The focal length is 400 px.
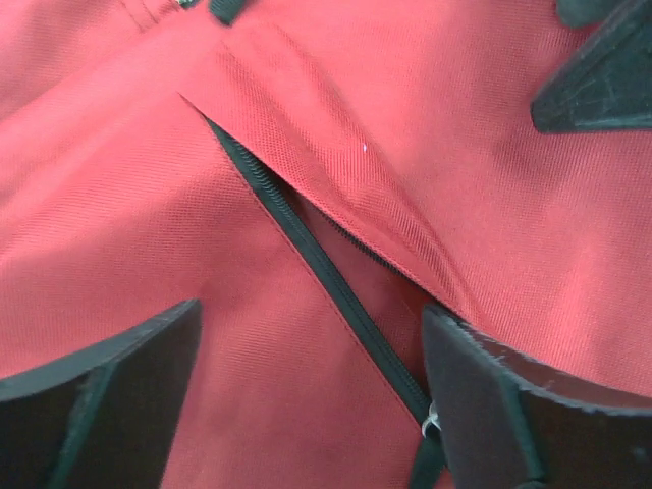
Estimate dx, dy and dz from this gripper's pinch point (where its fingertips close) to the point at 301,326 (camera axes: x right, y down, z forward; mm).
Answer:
(-4, 5, 2)

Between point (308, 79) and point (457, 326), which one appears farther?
point (308, 79)

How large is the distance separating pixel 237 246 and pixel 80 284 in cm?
5.7

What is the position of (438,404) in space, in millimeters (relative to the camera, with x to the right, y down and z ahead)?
(34, 50, 126)

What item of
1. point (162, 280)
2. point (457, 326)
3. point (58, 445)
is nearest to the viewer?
point (58, 445)

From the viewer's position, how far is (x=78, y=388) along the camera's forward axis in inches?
2.97

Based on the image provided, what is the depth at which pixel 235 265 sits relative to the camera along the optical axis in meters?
0.149

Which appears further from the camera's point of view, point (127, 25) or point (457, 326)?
point (127, 25)

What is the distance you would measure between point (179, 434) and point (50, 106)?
0.142 metres

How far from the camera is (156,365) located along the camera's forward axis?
0.109m

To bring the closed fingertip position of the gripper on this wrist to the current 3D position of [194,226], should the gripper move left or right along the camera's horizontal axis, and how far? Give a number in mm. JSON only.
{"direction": "left", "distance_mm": 41}

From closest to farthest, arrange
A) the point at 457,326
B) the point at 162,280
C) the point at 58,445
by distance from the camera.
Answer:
the point at 58,445, the point at 457,326, the point at 162,280

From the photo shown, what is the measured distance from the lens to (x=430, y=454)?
0.148 m

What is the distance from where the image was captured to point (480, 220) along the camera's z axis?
0.512 feet

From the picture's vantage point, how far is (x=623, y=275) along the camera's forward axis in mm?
151

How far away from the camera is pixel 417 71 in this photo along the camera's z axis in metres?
0.155

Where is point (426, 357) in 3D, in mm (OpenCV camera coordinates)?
(34, 39, 142)

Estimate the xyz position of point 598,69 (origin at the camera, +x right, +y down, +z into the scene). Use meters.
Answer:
(0.070, -0.047, 0.104)

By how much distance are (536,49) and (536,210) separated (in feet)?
0.207

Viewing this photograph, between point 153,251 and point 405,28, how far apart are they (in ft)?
0.422

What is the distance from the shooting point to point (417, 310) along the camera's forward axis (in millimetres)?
153

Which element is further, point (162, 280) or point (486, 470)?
point (162, 280)

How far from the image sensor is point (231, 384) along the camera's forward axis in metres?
0.153

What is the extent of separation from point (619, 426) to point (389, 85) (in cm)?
13.8

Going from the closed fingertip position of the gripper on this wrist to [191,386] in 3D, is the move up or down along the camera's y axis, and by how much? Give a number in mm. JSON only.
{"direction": "down", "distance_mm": 28}

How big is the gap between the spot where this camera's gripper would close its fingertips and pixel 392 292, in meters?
0.032

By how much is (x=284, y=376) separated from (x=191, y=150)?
92 mm
